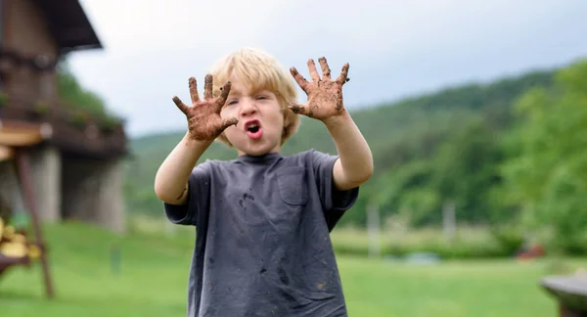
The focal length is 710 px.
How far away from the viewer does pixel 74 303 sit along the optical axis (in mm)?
8031

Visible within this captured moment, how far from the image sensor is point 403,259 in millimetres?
31594

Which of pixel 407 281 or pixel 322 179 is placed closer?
pixel 322 179

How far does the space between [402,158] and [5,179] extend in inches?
1563

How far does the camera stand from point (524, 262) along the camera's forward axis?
22734mm

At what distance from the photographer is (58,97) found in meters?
19.4

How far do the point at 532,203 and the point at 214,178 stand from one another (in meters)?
25.3

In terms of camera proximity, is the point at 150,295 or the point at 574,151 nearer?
the point at 150,295

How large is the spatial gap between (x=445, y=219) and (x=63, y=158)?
29289 mm

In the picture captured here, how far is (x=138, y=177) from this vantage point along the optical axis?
41969 mm

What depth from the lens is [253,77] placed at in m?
2.06

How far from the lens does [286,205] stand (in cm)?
202

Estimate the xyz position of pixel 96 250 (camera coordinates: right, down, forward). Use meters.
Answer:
(-4.17, 1.95, 15.09)

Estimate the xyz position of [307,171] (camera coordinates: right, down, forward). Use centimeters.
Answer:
(4, 4, 210)

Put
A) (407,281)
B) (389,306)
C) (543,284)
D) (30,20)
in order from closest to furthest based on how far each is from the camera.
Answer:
(543,284), (389,306), (407,281), (30,20)

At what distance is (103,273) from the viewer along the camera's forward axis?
1253cm

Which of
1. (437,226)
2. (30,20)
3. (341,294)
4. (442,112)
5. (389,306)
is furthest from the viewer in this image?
(442,112)

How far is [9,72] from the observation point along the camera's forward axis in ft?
56.7

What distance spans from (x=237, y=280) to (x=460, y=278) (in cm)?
1263

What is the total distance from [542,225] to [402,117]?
48.7 meters

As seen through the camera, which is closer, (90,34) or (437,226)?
(90,34)

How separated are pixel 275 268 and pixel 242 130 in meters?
0.42

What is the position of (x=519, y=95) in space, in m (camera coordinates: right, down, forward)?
(20.54, -5.75, 65.00)
